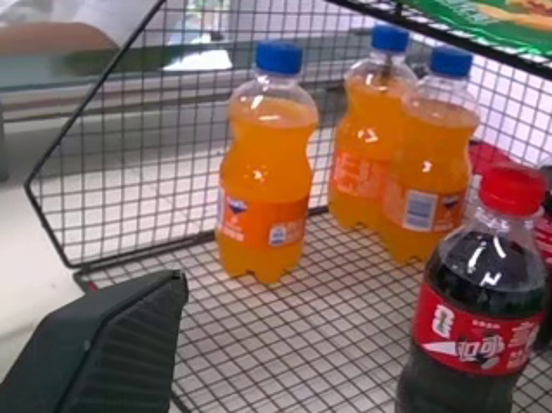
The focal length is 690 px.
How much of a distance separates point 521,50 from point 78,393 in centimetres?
21.6

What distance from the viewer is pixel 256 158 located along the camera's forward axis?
43.6 cm

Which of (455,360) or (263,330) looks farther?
(263,330)

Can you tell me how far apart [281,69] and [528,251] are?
0.190m

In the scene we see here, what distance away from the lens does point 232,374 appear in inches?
15.56

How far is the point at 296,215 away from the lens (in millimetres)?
457

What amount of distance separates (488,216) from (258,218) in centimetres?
17.5

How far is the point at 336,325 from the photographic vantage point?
0.445 metres

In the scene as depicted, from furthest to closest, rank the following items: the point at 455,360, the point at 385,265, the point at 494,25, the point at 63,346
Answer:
the point at 385,265 > the point at 455,360 > the point at 494,25 > the point at 63,346

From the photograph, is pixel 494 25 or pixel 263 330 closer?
pixel 494 25

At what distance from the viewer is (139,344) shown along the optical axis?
0.273 ft

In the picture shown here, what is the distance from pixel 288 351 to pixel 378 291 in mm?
97

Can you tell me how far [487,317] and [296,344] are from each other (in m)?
0.151

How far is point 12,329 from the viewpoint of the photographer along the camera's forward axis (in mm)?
413

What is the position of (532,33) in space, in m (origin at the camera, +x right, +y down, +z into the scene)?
(0.097, -0.065, 0.252)

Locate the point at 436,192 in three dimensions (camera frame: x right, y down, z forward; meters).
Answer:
(0.115, -0.010, 0.479)

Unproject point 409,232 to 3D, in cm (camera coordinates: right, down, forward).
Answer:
(9.8, 1.9, 49.3)

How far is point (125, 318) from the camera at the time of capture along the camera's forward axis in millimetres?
79

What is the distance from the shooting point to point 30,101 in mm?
563

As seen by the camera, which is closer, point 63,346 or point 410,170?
point 63,346

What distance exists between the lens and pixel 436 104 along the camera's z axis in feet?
1.527

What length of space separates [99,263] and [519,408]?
0.961ft

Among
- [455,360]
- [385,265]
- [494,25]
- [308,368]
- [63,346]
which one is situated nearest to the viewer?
[63,346]
